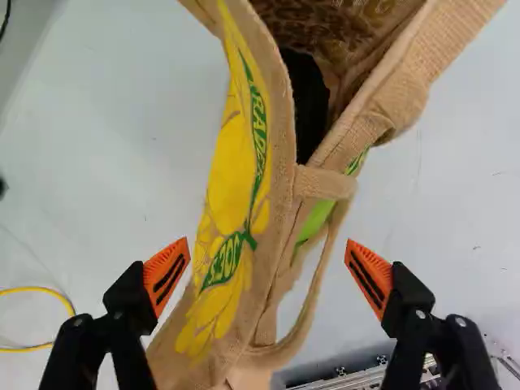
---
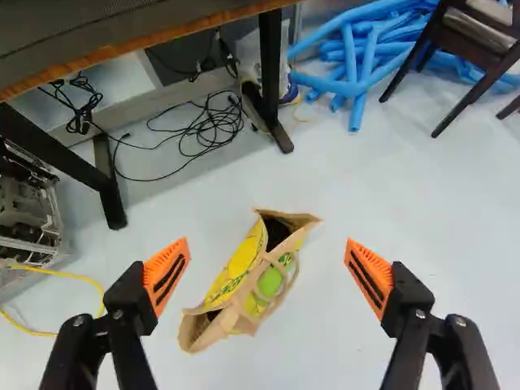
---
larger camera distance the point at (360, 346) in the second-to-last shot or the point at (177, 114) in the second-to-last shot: the point at (360, 346) in the second-to-last shot
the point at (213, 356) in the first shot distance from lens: 16 cm
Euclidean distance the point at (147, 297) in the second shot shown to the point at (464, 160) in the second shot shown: 145 cm
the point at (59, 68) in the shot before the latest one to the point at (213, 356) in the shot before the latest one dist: 58 cm
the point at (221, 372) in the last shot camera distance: 67 cm
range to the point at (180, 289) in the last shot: 77 cm
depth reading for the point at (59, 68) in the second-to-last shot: 36 cm
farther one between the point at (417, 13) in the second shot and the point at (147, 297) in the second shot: the point at (417, 13) in the second shot
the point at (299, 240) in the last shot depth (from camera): 57 cm
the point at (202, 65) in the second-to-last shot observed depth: 35 cm
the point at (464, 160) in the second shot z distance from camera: 100 cm
